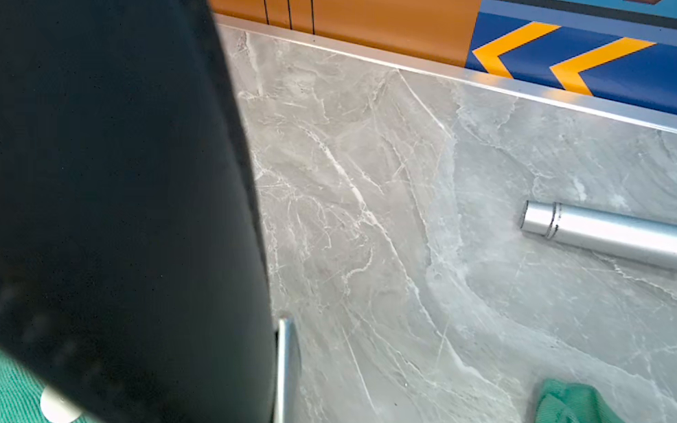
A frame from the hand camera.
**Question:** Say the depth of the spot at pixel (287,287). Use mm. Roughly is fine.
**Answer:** roughly 424 millimeters

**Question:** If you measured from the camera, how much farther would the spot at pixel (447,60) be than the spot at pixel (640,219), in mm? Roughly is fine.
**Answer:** roughly 174 millimeters

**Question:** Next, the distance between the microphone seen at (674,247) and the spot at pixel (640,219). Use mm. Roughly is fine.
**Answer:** roughly 29 millimeters

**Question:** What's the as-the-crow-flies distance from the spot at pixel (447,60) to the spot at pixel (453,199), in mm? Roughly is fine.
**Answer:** roughly 208 millimeters

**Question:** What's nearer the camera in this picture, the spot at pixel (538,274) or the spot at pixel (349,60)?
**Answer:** the spot at pixel (538,274)

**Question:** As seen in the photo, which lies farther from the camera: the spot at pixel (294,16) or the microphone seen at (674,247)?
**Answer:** the spot at pixel (294,16)

